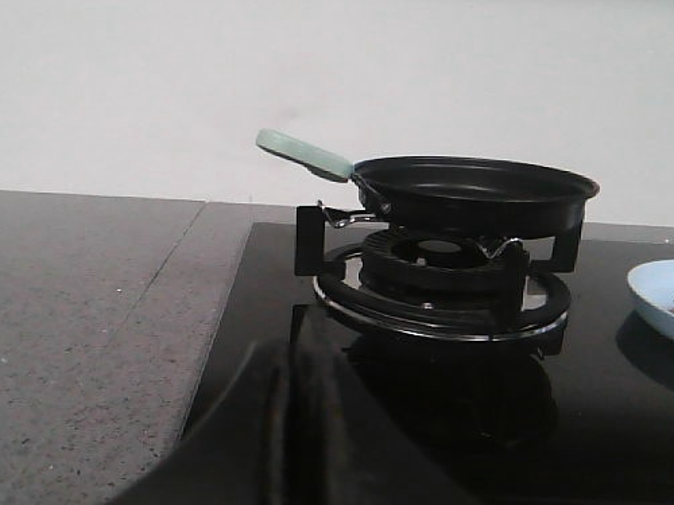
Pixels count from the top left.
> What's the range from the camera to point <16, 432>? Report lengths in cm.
29.4 cm
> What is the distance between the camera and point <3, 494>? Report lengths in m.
0.254 m
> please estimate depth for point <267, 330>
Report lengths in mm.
410 mm
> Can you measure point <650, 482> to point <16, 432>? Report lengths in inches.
10.8 in
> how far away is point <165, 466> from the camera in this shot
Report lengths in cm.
7.5 cm
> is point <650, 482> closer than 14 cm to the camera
no
